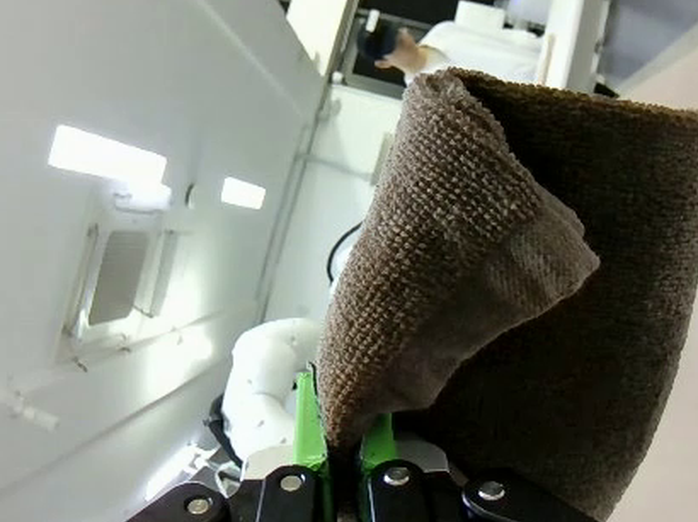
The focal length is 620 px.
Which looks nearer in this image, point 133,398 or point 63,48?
point 63,48

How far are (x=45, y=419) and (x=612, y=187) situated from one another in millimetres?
2748

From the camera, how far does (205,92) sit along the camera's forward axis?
3409 mm

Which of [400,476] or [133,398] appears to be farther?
[133,398]

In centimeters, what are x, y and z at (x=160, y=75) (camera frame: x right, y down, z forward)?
(-92.4, -90.9, 287.8)

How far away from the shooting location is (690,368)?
532 mm

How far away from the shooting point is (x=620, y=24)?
3.570m

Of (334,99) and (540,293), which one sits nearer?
(540,293)

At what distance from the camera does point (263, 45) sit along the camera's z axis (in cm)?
399.2

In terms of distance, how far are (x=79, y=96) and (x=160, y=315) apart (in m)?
1.690

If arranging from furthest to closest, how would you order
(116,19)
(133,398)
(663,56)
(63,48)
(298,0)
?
(298,0)
(133,398)
(663,56)
(116,19)
(63,48)

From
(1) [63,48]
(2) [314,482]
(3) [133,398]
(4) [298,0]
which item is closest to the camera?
(2) [314,482]

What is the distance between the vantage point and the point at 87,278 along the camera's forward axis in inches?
107.42

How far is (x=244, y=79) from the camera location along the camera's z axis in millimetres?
3880

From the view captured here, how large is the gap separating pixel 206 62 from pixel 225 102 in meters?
0.433

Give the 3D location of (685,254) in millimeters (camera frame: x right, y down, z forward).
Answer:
(74, -1, 124)

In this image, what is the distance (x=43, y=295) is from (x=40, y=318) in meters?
0.108

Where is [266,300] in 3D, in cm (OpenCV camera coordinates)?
(-74.8, 36.0, 563.9)

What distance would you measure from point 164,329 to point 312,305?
2.060 m

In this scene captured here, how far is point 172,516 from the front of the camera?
3.65 inches

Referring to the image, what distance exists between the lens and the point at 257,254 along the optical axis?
16.961ft

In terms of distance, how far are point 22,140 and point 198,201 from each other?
171.5cm

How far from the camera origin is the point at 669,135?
0.383 ft
